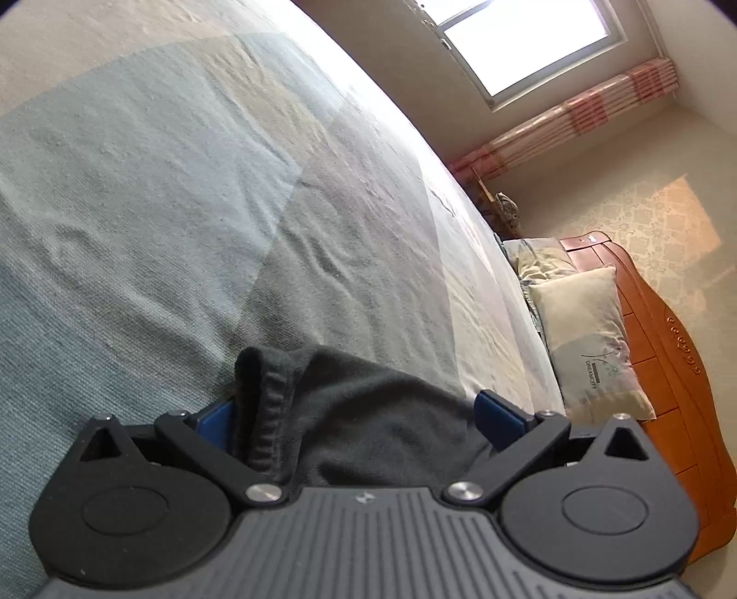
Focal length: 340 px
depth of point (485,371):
437 millimetres
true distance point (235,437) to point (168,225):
104 millimetres
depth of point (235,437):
117 millimetres
